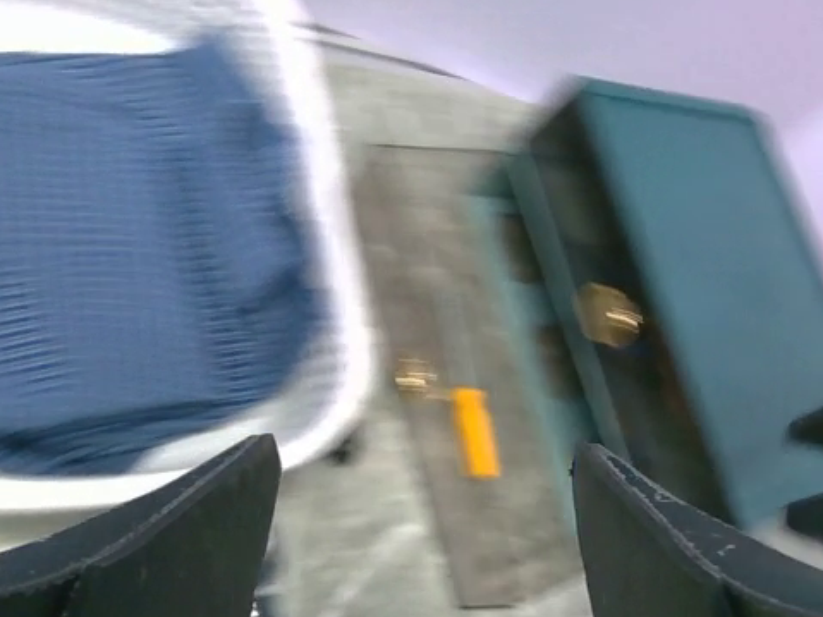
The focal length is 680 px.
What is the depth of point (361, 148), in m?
0.555
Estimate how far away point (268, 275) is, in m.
0.396
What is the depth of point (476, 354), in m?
0.551
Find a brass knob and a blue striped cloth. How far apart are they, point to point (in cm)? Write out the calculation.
Brass knob: pixel (612, 320), depth ≈ 45.6 cm
Blue striped cloth: pixel (112, 294), depth ≈ 36.0 cm
Difference across the image ≈ 29.2 cm
Depth difference = 45.6 − 36.0 = 9.6 cm
Straight-line distance = √(difference across the image² + depth difference²) = √(29.2² + 9.6²) = 30.7 cm
